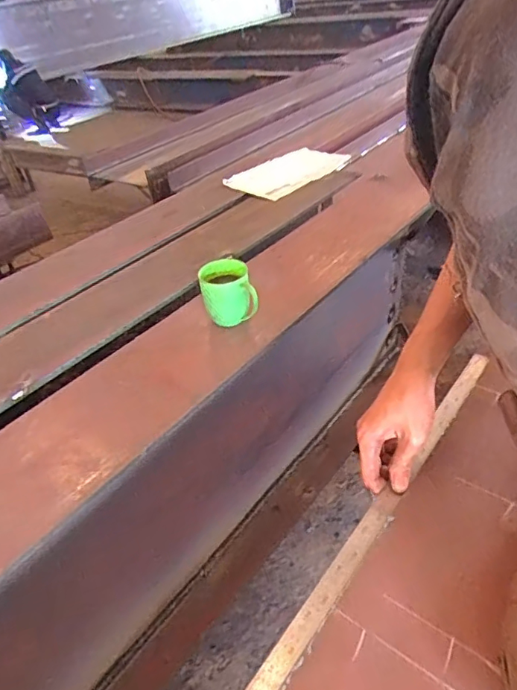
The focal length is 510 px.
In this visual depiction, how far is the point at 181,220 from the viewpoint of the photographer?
1.162 metres

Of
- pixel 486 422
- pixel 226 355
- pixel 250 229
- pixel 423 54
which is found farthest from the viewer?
pixel 250 229

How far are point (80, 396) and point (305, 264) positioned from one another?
18.52 inches

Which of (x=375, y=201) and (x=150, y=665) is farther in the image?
(x=375, y=201)

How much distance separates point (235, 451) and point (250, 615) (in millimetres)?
645

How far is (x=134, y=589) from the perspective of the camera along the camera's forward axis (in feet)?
2.941

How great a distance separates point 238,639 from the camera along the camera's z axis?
51.87 inches

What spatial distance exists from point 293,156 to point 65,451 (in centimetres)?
106.4

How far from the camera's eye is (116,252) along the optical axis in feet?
3.642

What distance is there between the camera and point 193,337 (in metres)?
0.763

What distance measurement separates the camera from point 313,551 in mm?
1509

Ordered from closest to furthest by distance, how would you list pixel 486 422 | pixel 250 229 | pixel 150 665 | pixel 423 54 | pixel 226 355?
pixel 423 54 → pixel 486 422 → pixel 226 355 → pixel 150 665 → pixel 250 229

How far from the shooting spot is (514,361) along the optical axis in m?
0.246

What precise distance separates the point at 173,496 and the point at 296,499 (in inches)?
13.80

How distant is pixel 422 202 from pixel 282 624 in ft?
3.637

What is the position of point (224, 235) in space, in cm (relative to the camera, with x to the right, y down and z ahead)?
(-7.2, -23.5, 109.7)

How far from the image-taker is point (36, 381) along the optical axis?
707 mm

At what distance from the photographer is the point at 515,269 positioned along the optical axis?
18.4 cm

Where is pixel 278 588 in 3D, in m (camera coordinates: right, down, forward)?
(0.057, 0.674, 1.424)

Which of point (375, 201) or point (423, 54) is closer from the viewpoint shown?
point (423, 54)

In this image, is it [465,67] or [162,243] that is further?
[162,243]

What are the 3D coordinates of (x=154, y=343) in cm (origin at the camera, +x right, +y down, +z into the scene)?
(-15.0, -0.2, 74.1)

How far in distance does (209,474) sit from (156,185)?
203.8 centimetres
